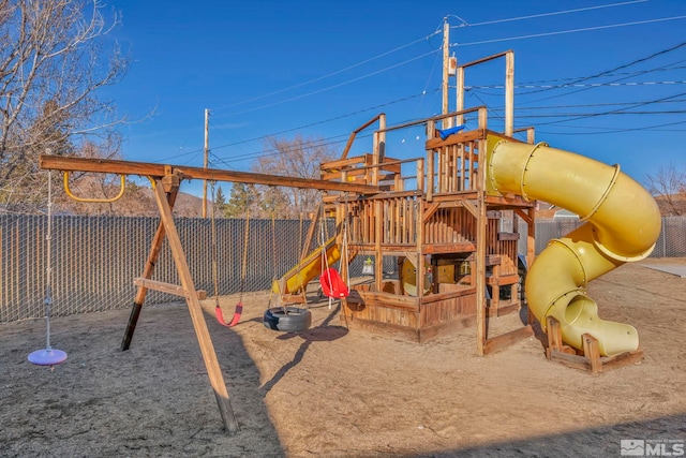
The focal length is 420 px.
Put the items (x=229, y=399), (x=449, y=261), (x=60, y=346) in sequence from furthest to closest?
(x=449, y=261) > (x=60, y=346) > (x=229, y=399)

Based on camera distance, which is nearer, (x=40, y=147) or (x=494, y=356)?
(x=494, y=356)

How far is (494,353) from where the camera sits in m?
6.81

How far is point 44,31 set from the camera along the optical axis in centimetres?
791

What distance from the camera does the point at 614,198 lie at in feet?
17.9

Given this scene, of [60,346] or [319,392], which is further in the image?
[60,346]

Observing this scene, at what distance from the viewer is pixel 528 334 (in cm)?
779

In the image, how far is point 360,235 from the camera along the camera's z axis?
898cm

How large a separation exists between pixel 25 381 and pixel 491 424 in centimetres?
565

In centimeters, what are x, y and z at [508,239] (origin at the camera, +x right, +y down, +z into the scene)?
(396, 26, 1013)

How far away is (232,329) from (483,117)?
600 centimetres

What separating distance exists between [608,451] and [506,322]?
17.7 ft

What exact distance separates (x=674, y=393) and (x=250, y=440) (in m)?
4.89

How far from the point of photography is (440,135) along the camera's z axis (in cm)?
792

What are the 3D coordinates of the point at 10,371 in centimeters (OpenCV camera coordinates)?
(-451, 193, 573)

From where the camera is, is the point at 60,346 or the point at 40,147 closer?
the point at 60,346

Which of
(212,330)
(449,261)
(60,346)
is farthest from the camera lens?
(449,261)

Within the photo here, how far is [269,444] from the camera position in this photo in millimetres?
3809

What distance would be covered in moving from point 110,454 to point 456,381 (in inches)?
157

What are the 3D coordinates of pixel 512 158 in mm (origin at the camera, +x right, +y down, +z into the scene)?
(2572, -1071, 6410)

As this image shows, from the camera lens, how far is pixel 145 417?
434 cm

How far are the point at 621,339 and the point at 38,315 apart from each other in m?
10.9

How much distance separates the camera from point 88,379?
5.48 metres
